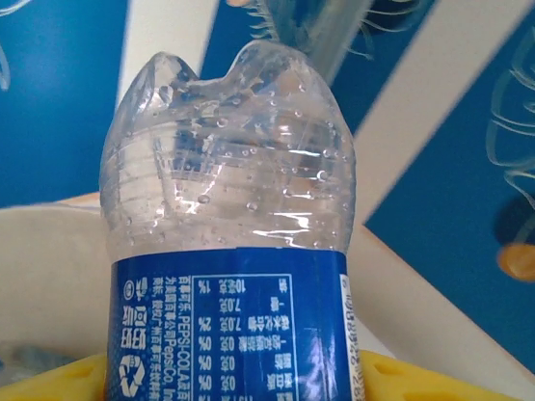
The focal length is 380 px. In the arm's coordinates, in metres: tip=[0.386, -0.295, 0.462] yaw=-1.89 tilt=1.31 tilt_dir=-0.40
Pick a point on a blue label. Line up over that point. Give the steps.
Blue label: at (227, 289)
Where the gripper would land: (233, 371)
Offset right in the image ≈ -0.012 m
Offset up in the image ≈ -0.005 m (measured in the arm's xy plane; from this camera angle, the point appears above the landing spot)
Image right, in the arm's axes = (cos(yaw), sin(yaw)) = (cos(-1.89), sin(-1.89)) = (-0.314, -0.949)
Image up, in the arm's axes = (-sin(yaw), cos(yaw)) = (0.949, -0.314)
Move = offset right × image right + offset up × image up = -0.012 × (-0.314, -0.949) + (-0.005) × (0.949, -0.314) = (-0.001, 0.013) m
Target = tip + move = (0.386, -0.295) + (-0.001, 0.013) = (0.385, -0.282) m
Length of the move = √((-0.001)² + 0.013²) = 0.013 m
Lined up to begin with (within 0.02 m)? 0.013 < 0.02, so yes
